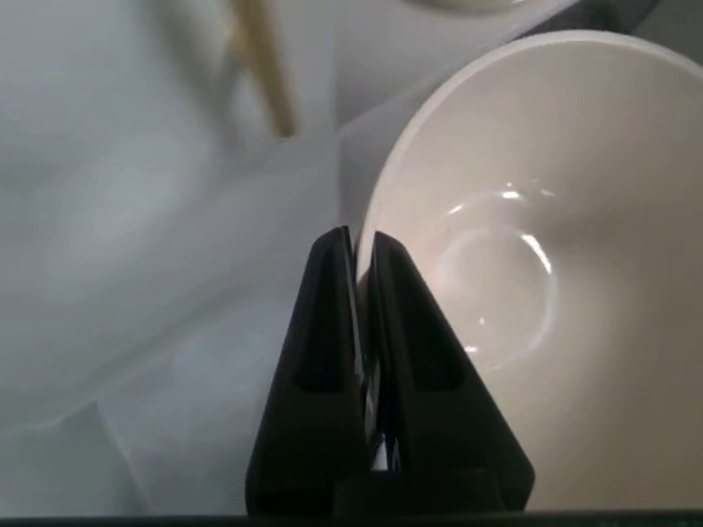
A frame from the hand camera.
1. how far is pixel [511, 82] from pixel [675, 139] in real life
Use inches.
About 2.0 inches.
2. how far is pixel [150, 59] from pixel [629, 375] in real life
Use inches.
About 7.1 inches.
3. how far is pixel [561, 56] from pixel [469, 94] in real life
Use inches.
About 1.0 inches.
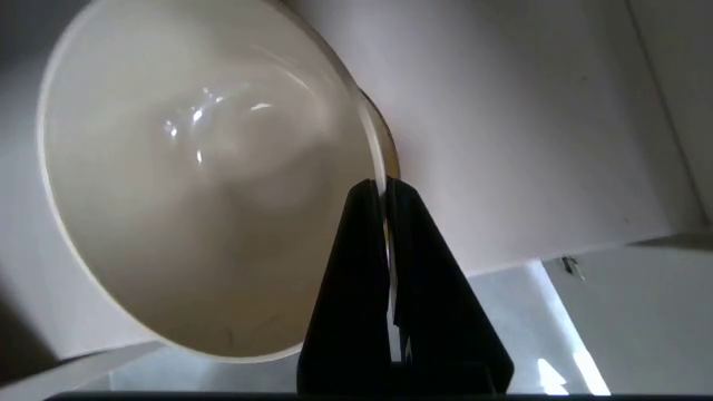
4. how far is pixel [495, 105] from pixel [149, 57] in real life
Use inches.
About 6.7 inches.
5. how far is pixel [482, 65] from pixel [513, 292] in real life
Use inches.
About 18.8 inches.
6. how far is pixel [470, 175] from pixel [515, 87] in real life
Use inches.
About 2.0 inches.
